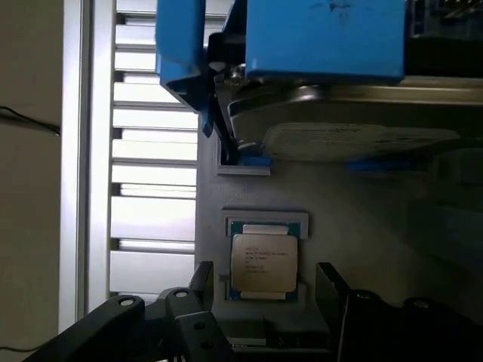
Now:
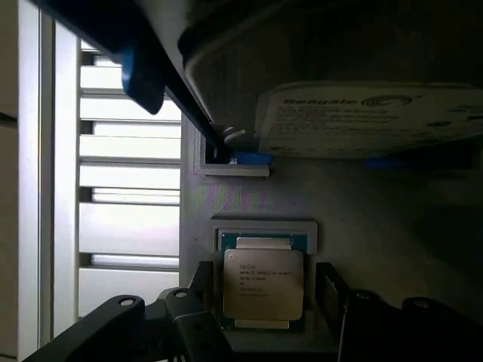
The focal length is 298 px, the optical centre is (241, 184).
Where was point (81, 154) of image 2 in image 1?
[113, 155]
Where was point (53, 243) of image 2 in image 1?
[89, 231]
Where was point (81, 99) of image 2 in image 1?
[114, 110]
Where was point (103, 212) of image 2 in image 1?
[130, 204]
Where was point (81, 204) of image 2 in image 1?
[112, 198]
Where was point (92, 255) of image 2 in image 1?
[120, 240]
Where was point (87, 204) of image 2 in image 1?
[118, 198]
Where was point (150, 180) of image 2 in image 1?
[171, 178]
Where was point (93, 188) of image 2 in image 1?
[121, 184]
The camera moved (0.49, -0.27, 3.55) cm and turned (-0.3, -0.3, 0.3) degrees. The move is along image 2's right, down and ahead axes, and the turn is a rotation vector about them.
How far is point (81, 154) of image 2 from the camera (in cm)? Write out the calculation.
In image 1: (113, 155)
Lens distortion: small
Corrected for the turn = (113, 155) rotated by (0.3, 0.3, -0.3) degrees = (115, 154)
Parallax in x = 115 − 81 = 34 px
Pixels from centre = 115 − 241 = -126 px
Depth = (focal length × move right − pixels from centre × move ahead) ÷ parallax = (298 × 0.49 − (-126) × 3.55) ÷ 34 = (146.02 − (-447.3)) ÷ 34 = 593.32 ÷ 34 = 17.5 cm
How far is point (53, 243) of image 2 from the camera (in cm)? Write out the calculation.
In image 1: (89, 231)
Lens distortion: small
Corrected for the turn = (89, 231) rotated by (0.3, 0.3, -0.3) degrees = (91, 230)
Parallax in x = 91 − 53 = 38 px
Pixels from centre = 91 − 241 = -150 px
Depth = (focal length × move right − pixels from centre × move ahead) ÷ parallax = (298 × 0.49 − (-150) × 3.55) ÷ 38 = (146.02 − (-532.5)) ÷ 38 = 678.52 ÷ 38 = 17.9 cm
